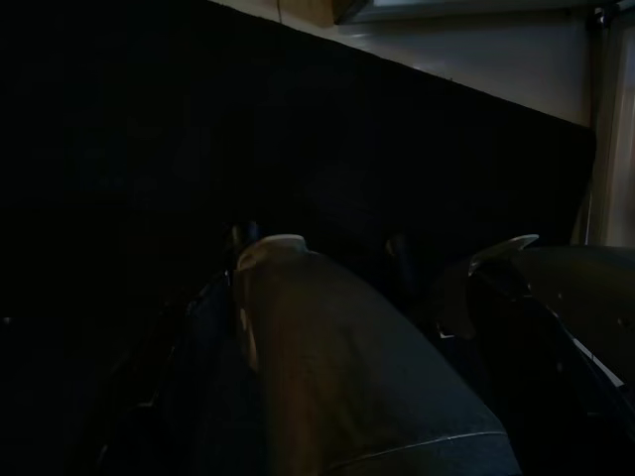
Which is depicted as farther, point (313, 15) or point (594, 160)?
point (594, 160)

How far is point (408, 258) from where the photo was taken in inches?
25.11

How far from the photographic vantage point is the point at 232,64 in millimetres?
547

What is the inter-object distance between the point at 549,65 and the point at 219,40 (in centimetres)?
63.7

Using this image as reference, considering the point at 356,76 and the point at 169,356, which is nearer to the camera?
the point at 169,356

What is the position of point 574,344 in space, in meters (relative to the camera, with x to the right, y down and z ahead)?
(0.049, 0.021, 0.074)

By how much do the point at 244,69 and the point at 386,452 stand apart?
556 millimetres

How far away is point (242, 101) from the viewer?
55.5 centimetres

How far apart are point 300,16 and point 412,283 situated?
43.9 centimetres

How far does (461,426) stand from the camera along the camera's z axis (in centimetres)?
9.3

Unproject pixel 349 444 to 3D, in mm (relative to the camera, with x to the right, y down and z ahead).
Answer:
(7, 50, 94)

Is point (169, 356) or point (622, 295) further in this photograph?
point (622, 295)

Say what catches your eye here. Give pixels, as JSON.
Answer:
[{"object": "black mat", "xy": [297, 129]}]

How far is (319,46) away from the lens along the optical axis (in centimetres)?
57.9

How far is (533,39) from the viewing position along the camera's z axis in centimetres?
75.6

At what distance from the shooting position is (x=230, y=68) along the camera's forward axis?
54.7 cm

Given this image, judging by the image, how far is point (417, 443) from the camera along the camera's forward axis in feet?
0.296

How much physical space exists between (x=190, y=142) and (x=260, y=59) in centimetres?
15.5
